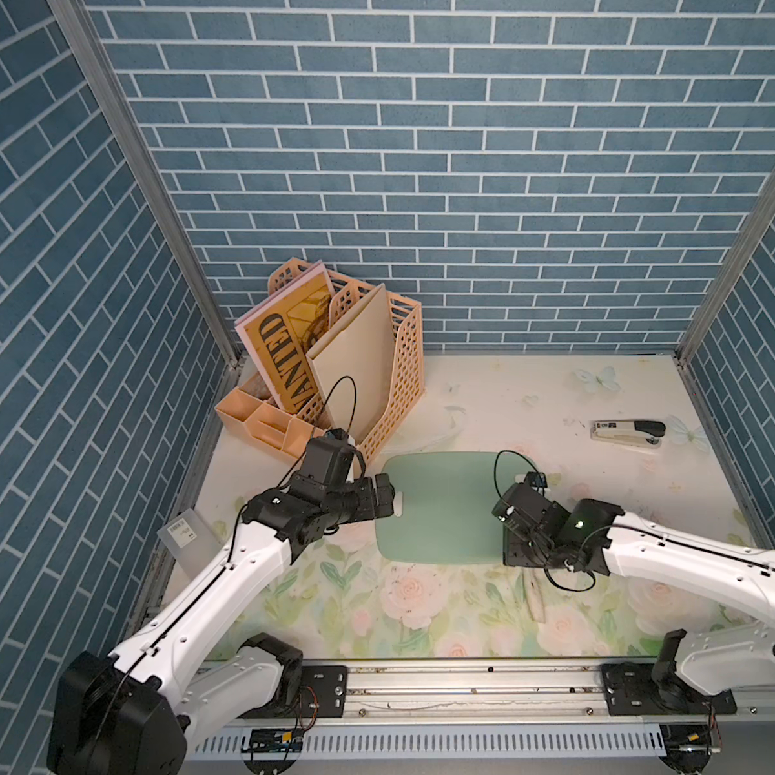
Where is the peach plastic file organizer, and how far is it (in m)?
(293, 268), 1.048 m
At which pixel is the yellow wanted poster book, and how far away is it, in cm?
(278, 331), 92.4 cm
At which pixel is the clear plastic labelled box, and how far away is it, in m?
(180, 538), 0.886 m
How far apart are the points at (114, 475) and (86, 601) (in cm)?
20.1
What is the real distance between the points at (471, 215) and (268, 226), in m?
0.424
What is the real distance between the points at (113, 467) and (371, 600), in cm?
50.4
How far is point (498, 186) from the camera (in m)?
0.928
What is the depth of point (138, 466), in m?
0.881
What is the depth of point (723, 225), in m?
1.006
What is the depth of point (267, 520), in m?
0.551
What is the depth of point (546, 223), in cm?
99.2
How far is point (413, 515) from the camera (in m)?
0.942
